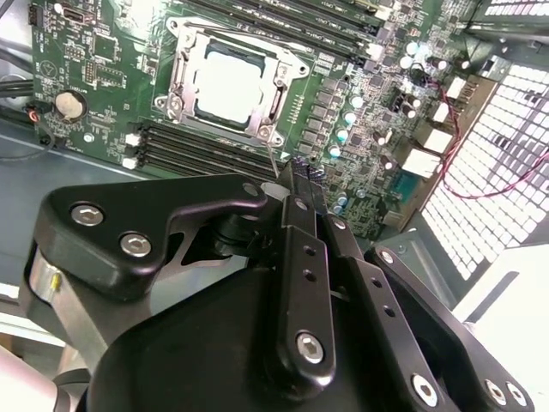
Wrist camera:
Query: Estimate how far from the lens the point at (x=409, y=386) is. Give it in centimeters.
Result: 6.2 cm.
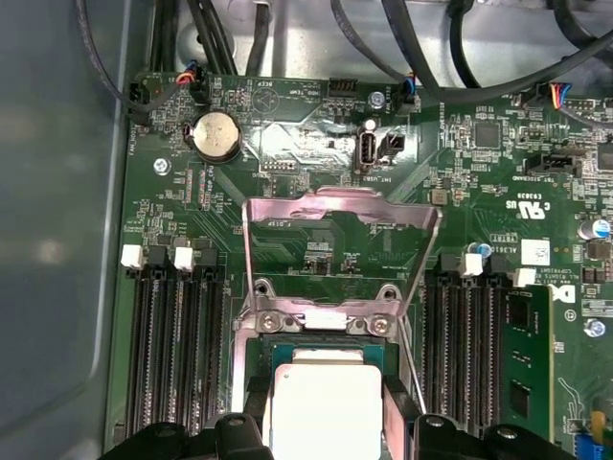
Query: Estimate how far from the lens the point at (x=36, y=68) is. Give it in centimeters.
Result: 11.0 cm.
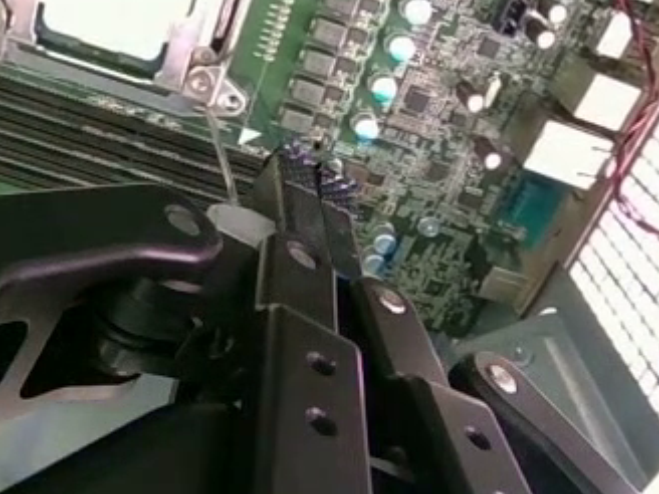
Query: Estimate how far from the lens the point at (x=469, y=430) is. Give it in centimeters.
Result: 9.6 cm.
